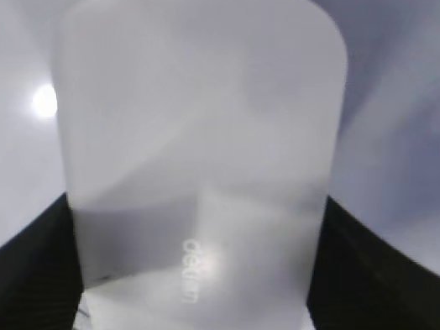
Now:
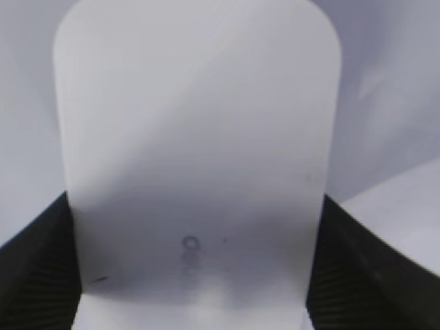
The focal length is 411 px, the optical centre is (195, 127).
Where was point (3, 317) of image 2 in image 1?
on the gripper
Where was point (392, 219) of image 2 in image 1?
out of view
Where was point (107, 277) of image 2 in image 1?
moved
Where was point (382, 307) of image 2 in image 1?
on the gripper
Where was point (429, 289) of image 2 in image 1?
on the gripper
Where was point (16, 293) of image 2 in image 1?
on the gripper
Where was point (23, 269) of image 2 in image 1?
on the gripper
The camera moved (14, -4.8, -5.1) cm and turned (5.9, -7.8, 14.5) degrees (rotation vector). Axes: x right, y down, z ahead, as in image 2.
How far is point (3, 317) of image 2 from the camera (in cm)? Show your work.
Match in image 1: it moves with the camera, so can't triangulate
Estimated depth: about 6.9 cm
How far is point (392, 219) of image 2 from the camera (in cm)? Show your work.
Match in image 1: out of view, so can't triangulate
Estimated depth: about 13.1 cm
